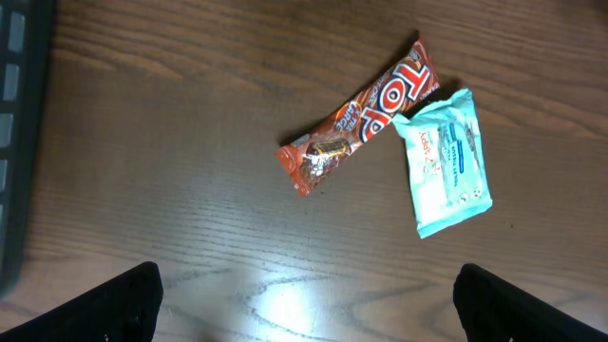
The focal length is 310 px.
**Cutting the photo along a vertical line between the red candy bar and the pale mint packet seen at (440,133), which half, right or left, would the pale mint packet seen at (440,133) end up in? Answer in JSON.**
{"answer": "right"}

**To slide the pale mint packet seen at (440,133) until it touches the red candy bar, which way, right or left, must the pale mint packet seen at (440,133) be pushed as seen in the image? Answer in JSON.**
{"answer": "left"}

